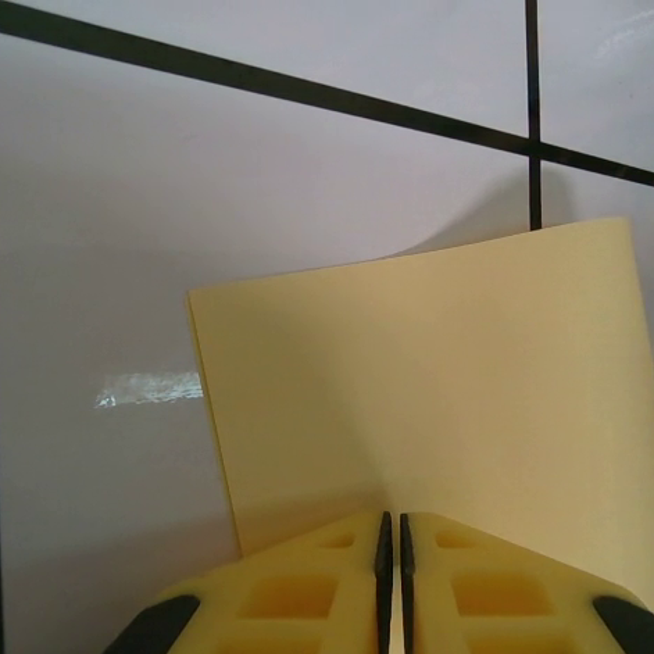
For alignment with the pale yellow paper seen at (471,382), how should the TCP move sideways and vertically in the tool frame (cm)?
Right 1.5 centimeters, up 1.6 centimeters.
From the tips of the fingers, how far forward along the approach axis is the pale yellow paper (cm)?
2.4 centimeters.
